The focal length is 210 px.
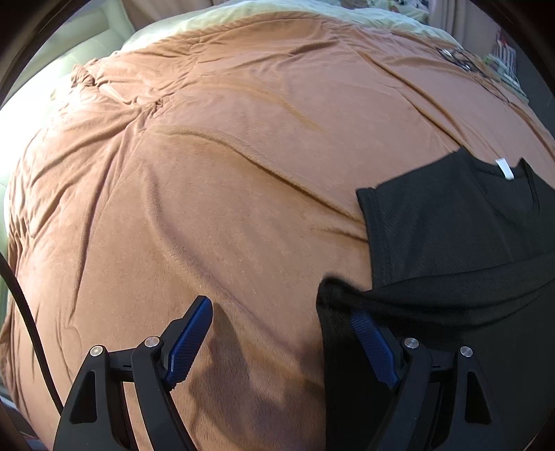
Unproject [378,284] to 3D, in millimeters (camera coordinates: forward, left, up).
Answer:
(109, -57, -25)

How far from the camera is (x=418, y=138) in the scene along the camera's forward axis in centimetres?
16.5

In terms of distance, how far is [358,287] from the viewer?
11.4 centimetres

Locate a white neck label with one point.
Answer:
[504,169]

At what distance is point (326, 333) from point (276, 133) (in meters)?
0.174

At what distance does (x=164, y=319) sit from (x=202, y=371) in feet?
0.142

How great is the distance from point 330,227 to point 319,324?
0.201 ft

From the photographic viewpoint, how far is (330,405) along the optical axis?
8.6 centimetres

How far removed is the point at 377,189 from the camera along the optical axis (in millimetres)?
136

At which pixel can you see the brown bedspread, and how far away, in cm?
(225,173), 16.8 cm

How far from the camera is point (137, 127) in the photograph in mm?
258

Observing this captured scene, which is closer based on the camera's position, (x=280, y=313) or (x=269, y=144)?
(x=280, y=313)

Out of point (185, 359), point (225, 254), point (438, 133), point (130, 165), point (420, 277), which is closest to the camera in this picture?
point (185, 359)

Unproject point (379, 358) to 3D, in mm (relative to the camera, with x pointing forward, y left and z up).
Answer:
(71, -42, -49)

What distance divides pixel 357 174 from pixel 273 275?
0.100 metres

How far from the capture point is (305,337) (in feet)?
0.352

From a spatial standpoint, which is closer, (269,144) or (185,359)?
(185,359)

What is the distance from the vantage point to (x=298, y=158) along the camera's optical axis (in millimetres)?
165

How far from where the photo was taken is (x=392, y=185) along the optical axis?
135 millimetres
